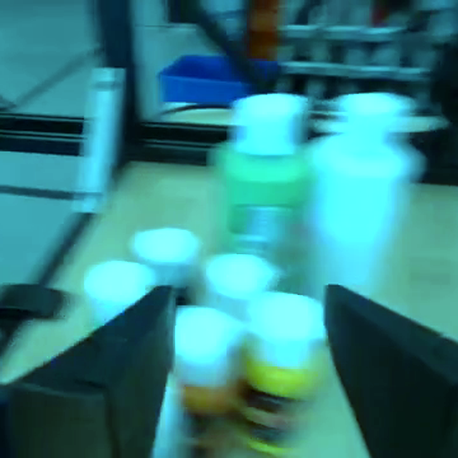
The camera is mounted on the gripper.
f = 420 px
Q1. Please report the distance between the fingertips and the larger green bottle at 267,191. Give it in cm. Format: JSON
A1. {"value_cm": 10.7}

